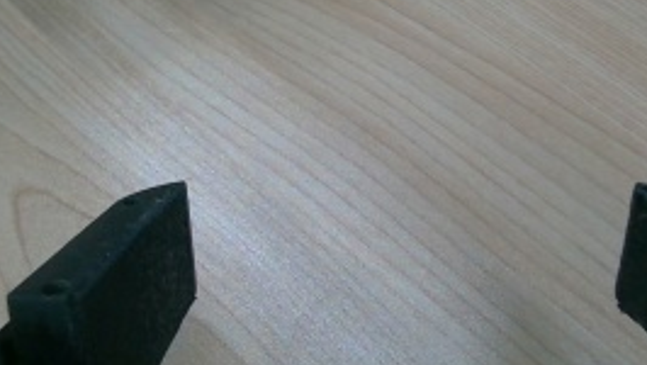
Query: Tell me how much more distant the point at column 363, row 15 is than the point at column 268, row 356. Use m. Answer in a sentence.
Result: Depth difference is 0.053 metres.
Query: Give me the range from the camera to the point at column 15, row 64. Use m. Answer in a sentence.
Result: It's about 0.157 metres away.
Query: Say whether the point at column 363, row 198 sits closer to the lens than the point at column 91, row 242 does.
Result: Nope
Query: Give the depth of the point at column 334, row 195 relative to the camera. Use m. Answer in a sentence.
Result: It's roughly 0.136 metres from the lens.
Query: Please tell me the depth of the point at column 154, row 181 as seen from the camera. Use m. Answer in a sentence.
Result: It's roughly 0.138 metres from the lens.
